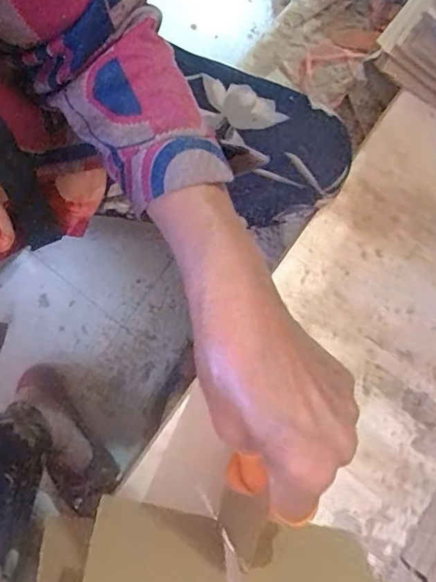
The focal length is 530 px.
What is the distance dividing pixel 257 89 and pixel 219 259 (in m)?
0.250

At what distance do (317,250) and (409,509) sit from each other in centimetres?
23.6

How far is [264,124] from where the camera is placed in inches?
17.97

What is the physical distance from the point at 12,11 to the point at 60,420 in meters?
0.584

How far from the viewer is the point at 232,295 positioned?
273 millimetres

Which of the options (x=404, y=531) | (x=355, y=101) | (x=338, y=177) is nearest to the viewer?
(x=338, y=177)

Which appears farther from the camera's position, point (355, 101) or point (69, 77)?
point (355, 101)

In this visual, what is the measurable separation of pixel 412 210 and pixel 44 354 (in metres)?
0.547

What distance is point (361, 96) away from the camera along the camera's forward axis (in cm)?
60.9

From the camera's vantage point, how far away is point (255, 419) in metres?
0.269

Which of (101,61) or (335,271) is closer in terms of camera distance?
(101,61)

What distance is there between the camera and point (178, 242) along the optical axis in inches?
11.21

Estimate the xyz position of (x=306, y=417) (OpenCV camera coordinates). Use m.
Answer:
(0.038, 0.054, 0.268)

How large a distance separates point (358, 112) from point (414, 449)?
13.73 inches

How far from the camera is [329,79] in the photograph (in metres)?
0.619

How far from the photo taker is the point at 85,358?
32.19 inches

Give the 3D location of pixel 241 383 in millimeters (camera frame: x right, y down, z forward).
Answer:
(9, 41, 270)

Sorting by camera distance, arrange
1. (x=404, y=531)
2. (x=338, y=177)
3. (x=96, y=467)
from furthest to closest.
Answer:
(x=96, y=467) → (x=404, y=531) → (x=338, y=177)

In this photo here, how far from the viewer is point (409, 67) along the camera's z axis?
52.6 cm

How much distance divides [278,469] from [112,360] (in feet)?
1.934

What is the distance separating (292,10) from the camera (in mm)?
629

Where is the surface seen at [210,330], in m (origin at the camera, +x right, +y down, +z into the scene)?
(-0.005, 0.017, 0.272)

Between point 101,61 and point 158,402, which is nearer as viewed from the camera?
point 101,61
